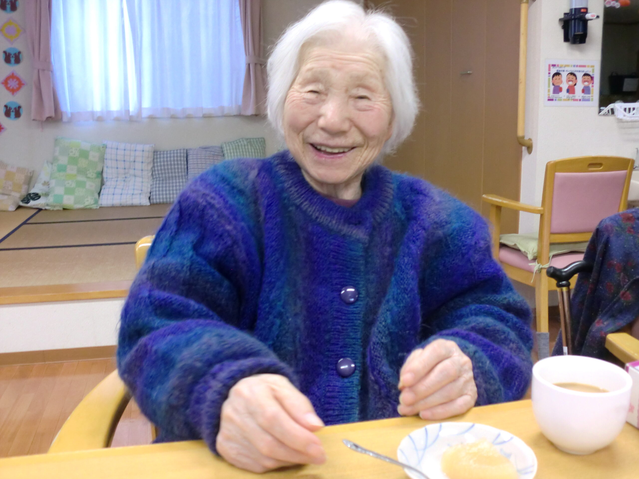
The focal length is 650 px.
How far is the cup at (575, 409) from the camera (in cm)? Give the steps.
Endpoints: (531, 401), (629, 401)
True span ≈ 10.2 cm
Span in pixels = 629 - 531 = 98 px
Depth = focal length × true span / span in pixels = 650 × 10.2 / 98 = 67.7 cm
